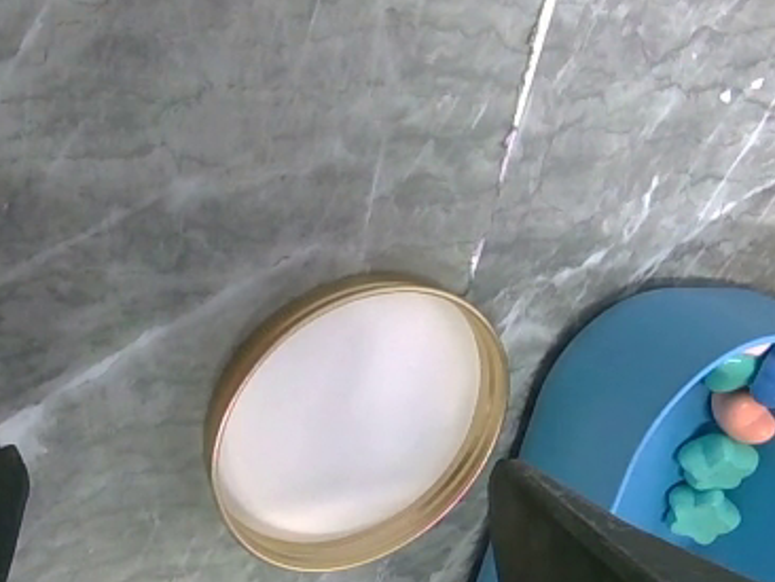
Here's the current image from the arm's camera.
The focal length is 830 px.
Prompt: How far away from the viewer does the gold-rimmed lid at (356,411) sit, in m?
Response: That's 0.221 m.

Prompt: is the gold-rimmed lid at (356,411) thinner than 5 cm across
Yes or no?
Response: no

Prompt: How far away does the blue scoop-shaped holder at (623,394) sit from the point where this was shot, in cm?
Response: Maybe 21.6 cm.

